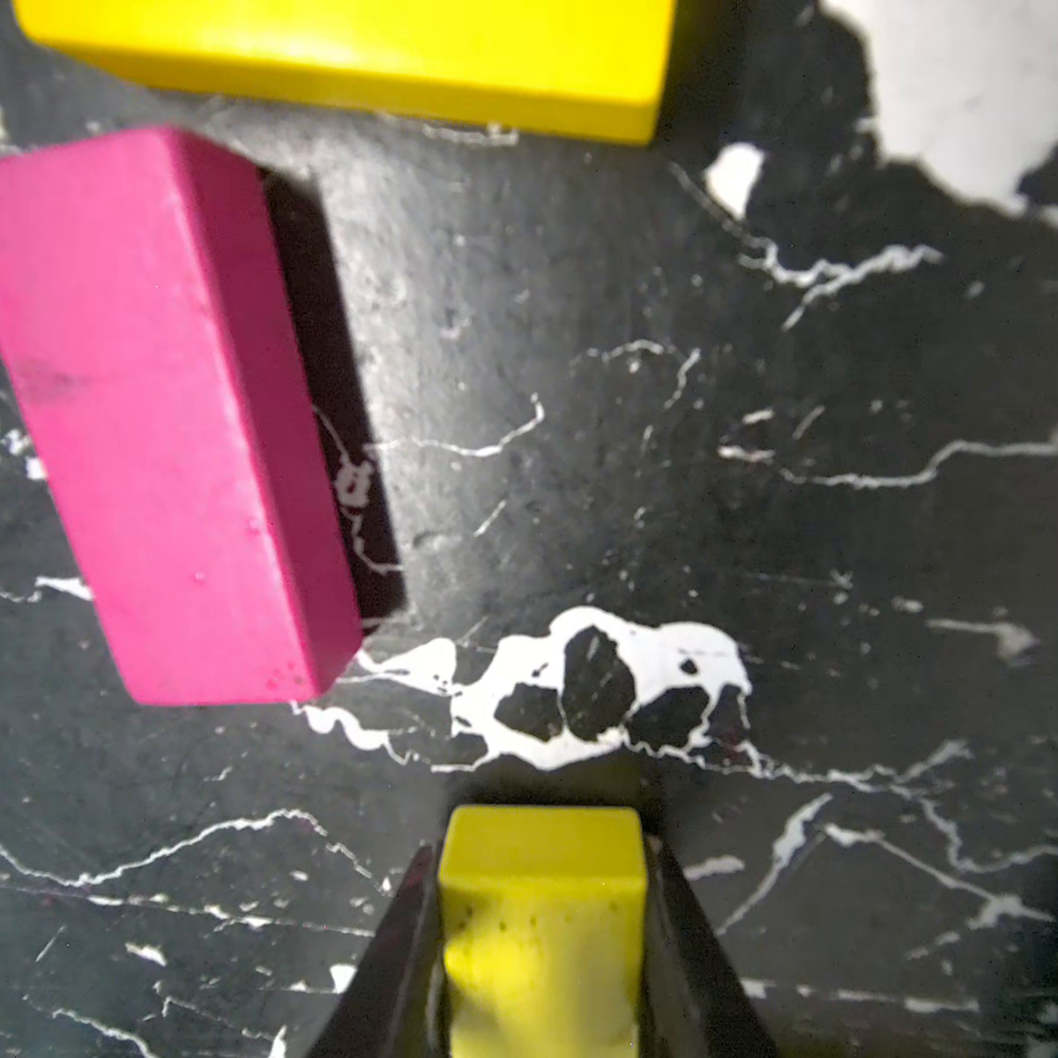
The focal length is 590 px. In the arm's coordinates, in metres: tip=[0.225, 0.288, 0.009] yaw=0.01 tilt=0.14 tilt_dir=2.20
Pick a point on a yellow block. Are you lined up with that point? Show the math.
Yellow block: pixel (542, 880)
Going straight down, the gripper lands at: (556, 874)
Gap right in the picture ≈ -0.001 m
Gap up in the picture ≈ 0.013 m
Picture right, in the arm's axes = (cos(yaw), sin(yaw)) = (cos(0.01), sin(0.01)) = (1.000, 0.010)
Picture up, in the arm's axes = (-sin(yaw), cos(yaw)) = (-0.010, 1.000)
Move = gap right · picture right + gap up · picture up = -0.001 · (1.000, 0.010) + 0.013 · (-0.010, 1.000) = (-0.001, 0.013) m
Goal = tip + move = (0.225, 0.288) + (-0.001, 0.013) = (0.224, 0.301) m
Length of the move = √((-0.001)² + 0.013²) = 0.013 m
Lined up (within 0.02 m)? 0.013 < 0.02, so yes
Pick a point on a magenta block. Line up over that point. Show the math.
Magenta block: pixel (151, 413)
Going straight down, the gripper lands at: (556, 874)
Gap right in the picture ≈ -0.044 m
Gap up in the picture ≈ 0.069 m
Picture right, in the arm's axes = (cos(yaw), sin(yaw)) = (cos(0.01), sin(0.01)) = (1.000, 0.010)
Picture up, in the arm's axes = (-sin(yaw), cos(yaw)) = (-0.010, 1.000)
Move = gap right · picture right + gap up · picture up = -0.044 · (1.000, 0.010) + 0.069 · (-0.010, 1.000) = (-0.045, 0.069) m
Goal = tip + move = (0.225, 0.288) + (-0.045, 0.069) = (0.180, 0.357) m
Length of the move = √((-0.045)² + 0.069²) = 0.082 m
Already lined up (within 0.02 m)? 0.082 ≥ 0.02, so no
